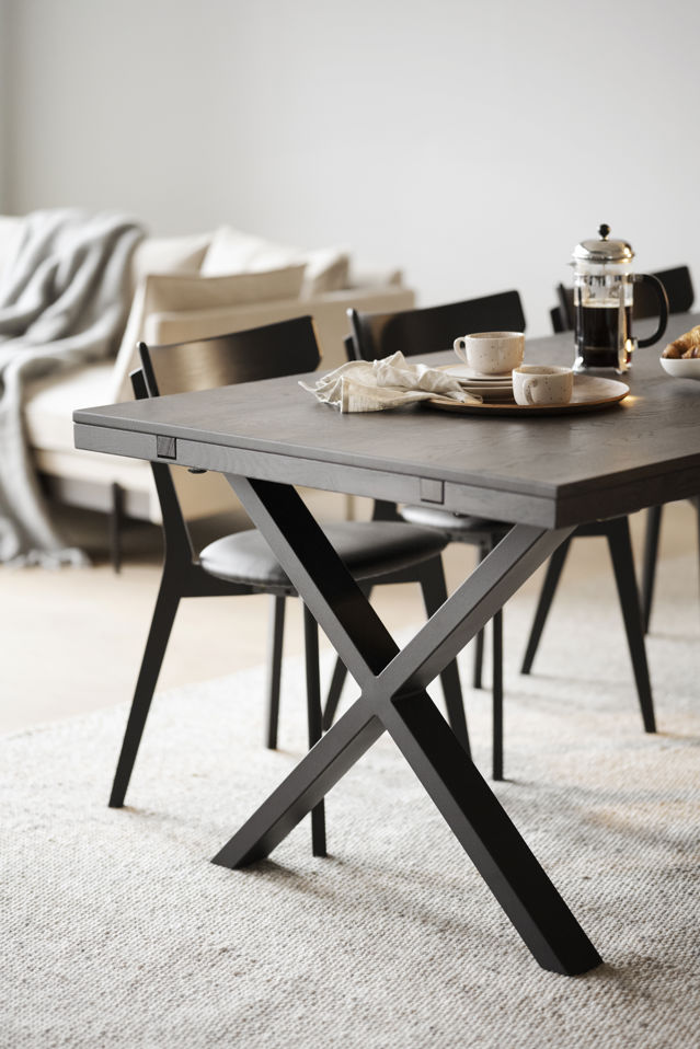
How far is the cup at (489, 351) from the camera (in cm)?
386.2
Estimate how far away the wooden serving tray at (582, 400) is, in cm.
386.7
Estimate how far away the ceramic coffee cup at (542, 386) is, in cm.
375.2
